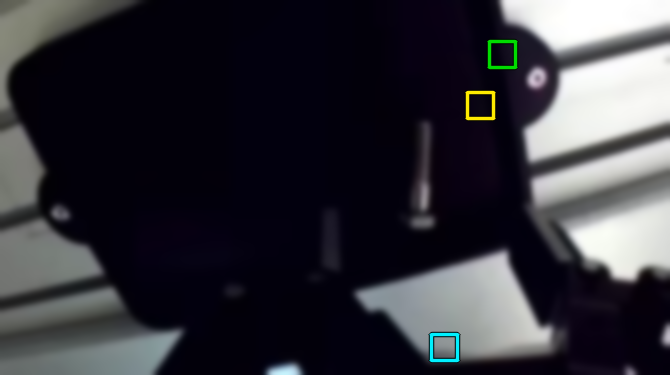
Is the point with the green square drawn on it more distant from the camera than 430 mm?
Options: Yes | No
No
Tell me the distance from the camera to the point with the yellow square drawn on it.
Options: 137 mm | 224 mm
224 mm
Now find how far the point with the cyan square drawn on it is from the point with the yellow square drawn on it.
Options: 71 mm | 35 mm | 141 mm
141 mm
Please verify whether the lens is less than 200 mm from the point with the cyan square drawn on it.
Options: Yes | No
No
